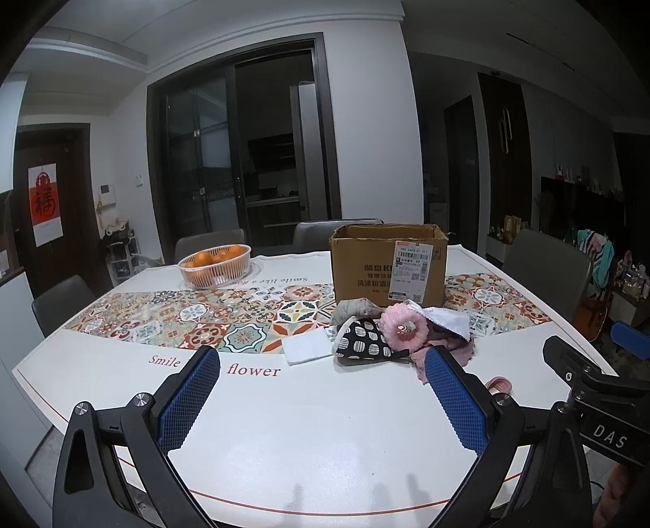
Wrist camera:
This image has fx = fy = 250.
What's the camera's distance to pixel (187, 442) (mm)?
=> 234
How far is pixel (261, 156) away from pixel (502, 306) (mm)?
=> 3893
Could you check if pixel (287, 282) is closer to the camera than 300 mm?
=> nope
